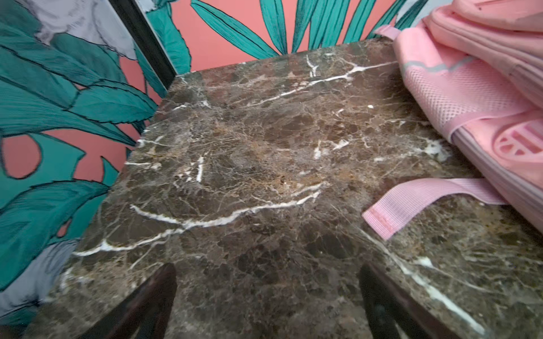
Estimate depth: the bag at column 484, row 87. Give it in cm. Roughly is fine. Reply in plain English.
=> The bag at column 484, row 87 has a depth from the camera of 18 cm.
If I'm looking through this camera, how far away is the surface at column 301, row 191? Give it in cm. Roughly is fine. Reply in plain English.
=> The camera's distance to the surface at column 301, row 191 comes out to 20 cm.
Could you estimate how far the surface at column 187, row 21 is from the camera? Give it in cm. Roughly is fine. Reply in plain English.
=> The camera sees the surface at column 187, row 21 at a depth of 37 cm.
